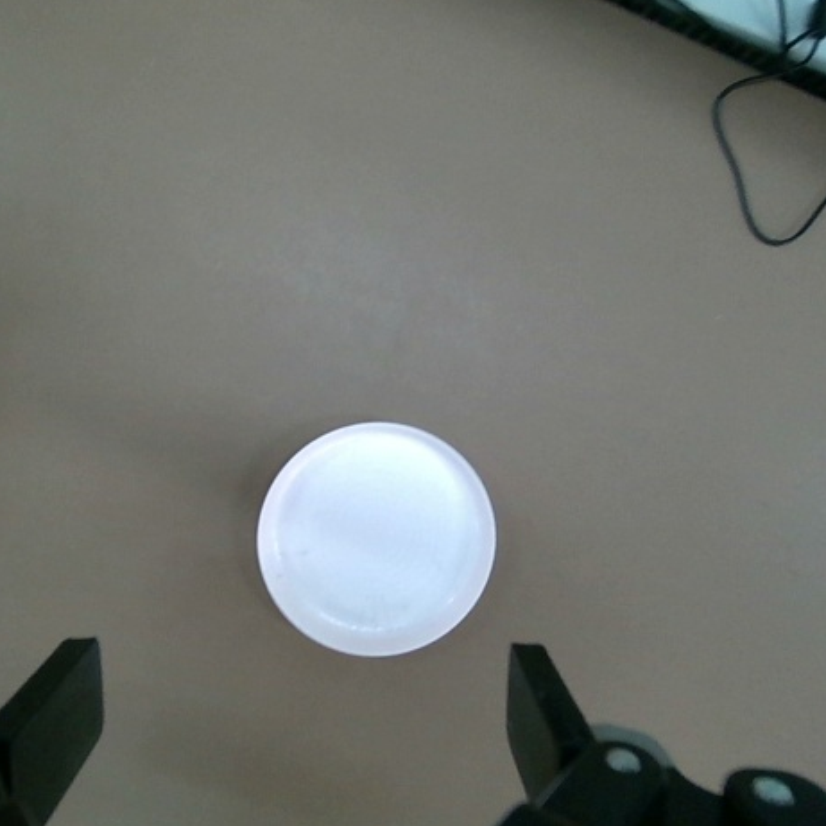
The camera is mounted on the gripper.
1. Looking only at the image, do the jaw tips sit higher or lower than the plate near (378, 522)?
In the image, the jaw tips appear lower than the plate near (378, 522).
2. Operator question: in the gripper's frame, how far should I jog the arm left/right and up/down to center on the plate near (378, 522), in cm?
You'd move 3.1 centimeters to the right and 7.5 centimeters down.
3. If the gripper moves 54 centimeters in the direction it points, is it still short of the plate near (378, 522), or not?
No.
